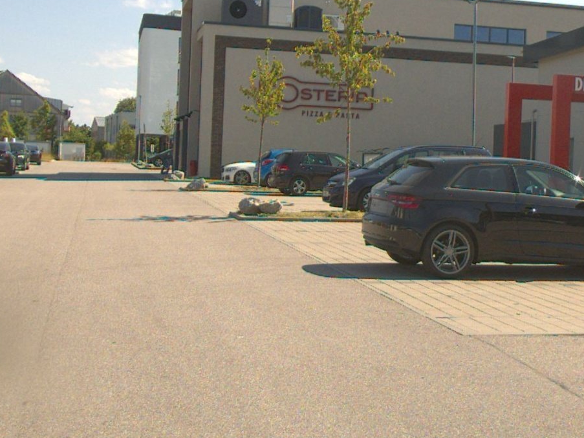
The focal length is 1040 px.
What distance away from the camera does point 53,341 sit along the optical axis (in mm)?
8377

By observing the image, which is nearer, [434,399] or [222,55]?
[434,399]

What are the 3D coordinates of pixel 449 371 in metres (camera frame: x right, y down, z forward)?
(1.08, 0.99, 7.17)

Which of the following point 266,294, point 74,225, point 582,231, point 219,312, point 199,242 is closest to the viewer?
point 219,312

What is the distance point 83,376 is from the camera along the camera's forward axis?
23.8 feet

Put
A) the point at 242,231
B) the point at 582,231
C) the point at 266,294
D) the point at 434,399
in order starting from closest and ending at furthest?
the point at 434,399, the point at 266,294, the point at 582,231, the point at 242,231

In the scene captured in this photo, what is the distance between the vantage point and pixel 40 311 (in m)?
9.93

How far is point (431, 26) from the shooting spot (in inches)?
2119

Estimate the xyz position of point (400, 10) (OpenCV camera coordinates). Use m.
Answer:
(5.57, -10.32, 53.45)

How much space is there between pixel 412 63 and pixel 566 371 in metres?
43.9

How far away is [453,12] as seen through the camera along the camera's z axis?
5396 cm

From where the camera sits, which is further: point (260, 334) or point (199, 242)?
point (199, 242)

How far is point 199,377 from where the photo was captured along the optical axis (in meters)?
7.11

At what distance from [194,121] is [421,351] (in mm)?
44695

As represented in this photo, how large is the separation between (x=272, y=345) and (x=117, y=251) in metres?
7.82

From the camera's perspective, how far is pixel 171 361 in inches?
295

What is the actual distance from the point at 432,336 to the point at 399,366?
124 cm

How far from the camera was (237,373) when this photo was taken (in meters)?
7.19

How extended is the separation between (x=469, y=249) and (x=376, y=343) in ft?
14.7

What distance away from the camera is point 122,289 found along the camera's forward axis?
37.2 feet

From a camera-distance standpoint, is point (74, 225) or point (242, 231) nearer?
point (242, 231)

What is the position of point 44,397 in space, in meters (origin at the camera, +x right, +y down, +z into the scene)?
(-1.51, 1.04, 6.59)

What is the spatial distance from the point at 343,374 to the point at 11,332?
3189 mm
